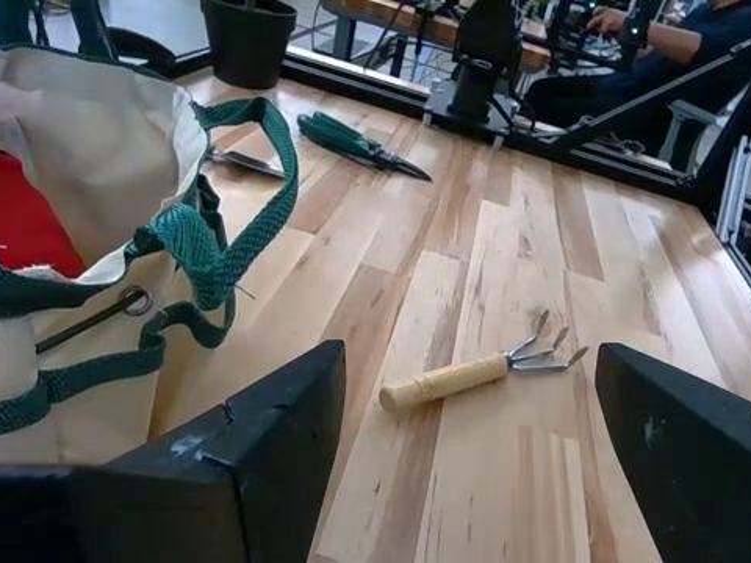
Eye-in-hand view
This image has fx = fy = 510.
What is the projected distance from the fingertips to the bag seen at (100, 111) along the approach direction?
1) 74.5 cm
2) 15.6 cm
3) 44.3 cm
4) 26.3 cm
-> 2) 15.6 cm
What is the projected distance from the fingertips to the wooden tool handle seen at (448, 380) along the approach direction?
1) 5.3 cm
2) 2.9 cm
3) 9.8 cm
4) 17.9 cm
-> 4) 17.9 cm
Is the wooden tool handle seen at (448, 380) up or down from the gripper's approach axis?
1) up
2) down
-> 2) down
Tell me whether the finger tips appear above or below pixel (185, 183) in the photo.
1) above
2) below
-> 2) below
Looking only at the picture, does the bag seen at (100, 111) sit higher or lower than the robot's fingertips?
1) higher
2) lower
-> 1) higher
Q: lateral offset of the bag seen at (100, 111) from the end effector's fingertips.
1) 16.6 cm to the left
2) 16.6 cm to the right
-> 1) 16.6 cm to the left
